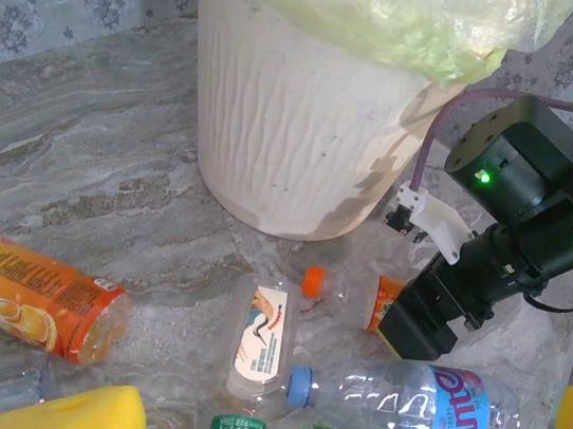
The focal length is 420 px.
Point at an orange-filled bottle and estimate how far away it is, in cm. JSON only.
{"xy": [53, 306], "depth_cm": 27.6}
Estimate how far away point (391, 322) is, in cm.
34.4
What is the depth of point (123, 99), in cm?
47.5
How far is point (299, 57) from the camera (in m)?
0.27
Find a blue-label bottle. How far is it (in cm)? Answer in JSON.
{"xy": [423, 402], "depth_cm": 33.0}
